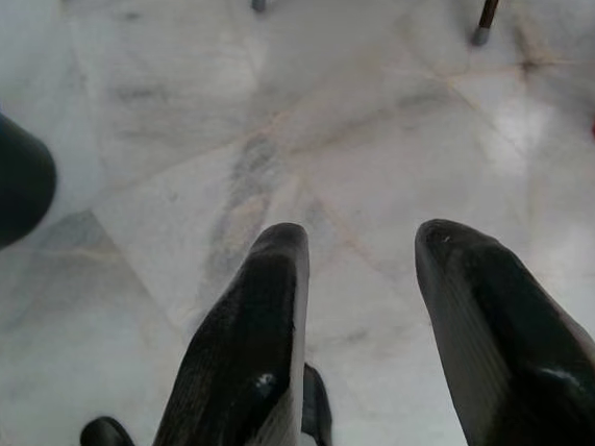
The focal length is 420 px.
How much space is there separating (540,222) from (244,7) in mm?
672

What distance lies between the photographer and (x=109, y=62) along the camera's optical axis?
83.3 cm

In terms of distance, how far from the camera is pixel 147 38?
2.739 feet

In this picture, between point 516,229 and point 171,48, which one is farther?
point 171,48

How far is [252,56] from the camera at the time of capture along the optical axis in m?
0.797

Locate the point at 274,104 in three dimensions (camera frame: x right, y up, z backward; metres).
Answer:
(-0.041, 0.212, -0.755)

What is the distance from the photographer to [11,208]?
0.698m

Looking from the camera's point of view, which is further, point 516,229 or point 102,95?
point 102,95

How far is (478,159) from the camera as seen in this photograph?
0.695 metres

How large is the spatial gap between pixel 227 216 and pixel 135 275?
0.181 meters

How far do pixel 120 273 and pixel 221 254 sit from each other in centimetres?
17.5

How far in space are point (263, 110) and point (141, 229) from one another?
29.5cm

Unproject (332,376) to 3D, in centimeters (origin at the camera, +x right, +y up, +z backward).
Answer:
(5.2, -22.7, -62.5)

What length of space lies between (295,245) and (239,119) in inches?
27.72

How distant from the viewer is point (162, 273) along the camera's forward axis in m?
0.707

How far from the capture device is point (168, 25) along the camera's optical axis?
32.91 inches

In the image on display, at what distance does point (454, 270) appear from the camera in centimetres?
7.3

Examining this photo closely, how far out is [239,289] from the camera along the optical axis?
67mm

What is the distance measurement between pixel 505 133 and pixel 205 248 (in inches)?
21.41

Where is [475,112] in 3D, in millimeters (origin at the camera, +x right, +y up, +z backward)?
(308, 192, -719)
